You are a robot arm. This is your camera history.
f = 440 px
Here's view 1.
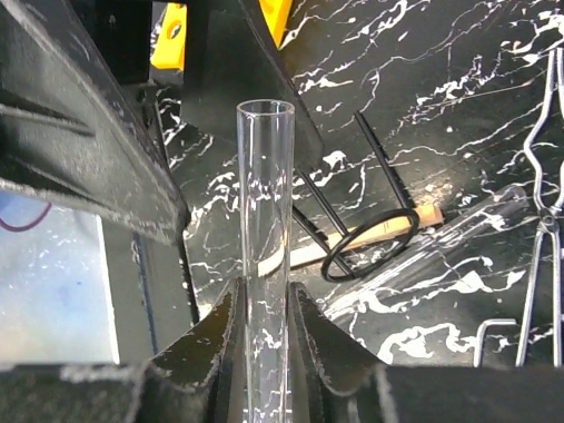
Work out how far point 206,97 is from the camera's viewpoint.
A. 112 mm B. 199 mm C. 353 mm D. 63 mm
B.
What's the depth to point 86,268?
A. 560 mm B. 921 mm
A.
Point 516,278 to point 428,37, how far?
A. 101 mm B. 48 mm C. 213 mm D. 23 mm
C.
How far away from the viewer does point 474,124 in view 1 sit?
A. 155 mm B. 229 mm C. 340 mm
C.
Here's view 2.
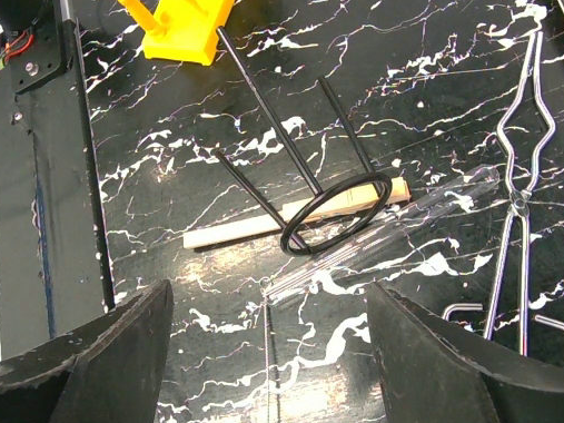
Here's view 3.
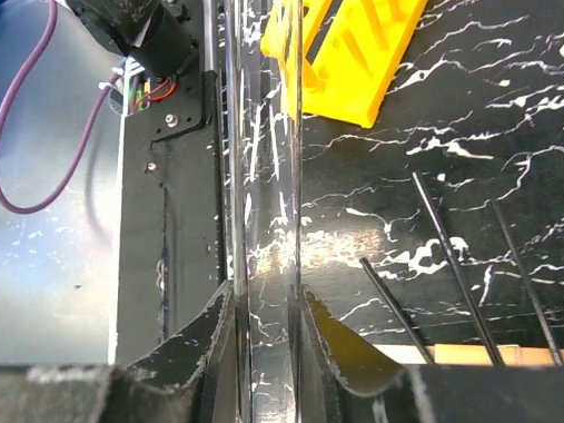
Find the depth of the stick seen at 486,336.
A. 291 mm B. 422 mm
A.
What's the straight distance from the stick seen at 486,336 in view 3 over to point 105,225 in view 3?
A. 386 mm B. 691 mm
A.
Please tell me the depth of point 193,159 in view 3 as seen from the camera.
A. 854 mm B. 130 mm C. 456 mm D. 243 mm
C.
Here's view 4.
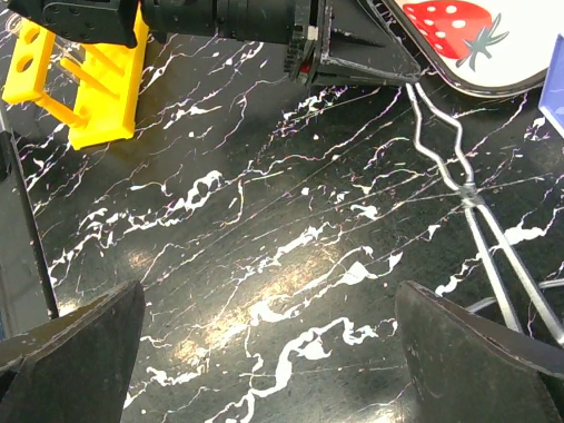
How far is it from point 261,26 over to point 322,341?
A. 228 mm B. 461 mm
A.
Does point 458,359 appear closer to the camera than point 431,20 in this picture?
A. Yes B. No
A.
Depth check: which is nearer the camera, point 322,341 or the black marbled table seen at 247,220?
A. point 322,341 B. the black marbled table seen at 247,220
A.
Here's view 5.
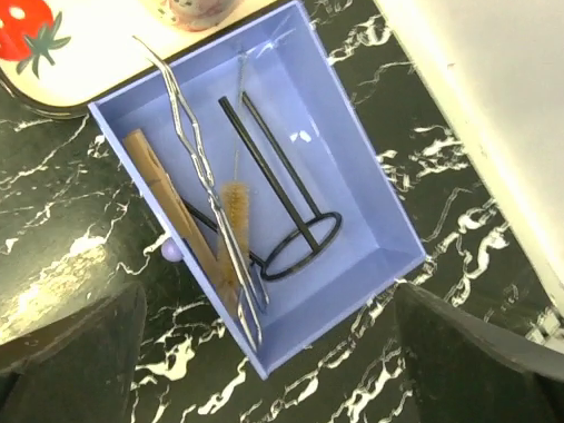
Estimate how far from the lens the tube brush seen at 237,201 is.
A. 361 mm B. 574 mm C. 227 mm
A.
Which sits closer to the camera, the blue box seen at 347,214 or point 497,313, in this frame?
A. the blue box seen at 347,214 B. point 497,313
A.
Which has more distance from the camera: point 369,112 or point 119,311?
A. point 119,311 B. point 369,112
B.
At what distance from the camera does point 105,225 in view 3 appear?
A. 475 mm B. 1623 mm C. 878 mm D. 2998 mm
A.
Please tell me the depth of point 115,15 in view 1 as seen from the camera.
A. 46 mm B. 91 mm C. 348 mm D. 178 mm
D.
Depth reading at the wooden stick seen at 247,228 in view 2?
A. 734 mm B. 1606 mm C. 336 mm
C.
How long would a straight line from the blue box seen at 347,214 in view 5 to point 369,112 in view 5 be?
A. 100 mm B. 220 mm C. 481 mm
A.
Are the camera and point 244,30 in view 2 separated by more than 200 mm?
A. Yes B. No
A.
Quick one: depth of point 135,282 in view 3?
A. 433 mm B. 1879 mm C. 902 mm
A.
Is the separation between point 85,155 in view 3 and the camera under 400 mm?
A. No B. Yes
A.
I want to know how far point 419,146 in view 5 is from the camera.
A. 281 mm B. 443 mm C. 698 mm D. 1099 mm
B.
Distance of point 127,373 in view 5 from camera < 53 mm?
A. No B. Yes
A.
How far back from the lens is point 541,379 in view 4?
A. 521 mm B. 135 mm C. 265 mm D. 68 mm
D.
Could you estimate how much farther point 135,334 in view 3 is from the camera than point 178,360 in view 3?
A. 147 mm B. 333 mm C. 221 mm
B.
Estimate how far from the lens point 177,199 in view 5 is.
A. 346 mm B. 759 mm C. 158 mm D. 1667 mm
A.
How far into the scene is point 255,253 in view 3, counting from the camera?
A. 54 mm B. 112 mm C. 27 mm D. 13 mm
B.
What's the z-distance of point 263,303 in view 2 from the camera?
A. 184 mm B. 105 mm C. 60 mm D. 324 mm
D.
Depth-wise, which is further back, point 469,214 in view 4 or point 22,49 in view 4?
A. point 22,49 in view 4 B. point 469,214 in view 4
A.
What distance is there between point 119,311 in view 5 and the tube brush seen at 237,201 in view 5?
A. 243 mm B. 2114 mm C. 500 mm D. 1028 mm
A.
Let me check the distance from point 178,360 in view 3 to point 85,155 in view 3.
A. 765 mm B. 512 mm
B.
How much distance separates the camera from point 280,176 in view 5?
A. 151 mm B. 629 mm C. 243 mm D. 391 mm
D.
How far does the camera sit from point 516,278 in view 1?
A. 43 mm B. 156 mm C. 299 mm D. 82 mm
C.
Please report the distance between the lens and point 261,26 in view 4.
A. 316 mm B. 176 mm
A.
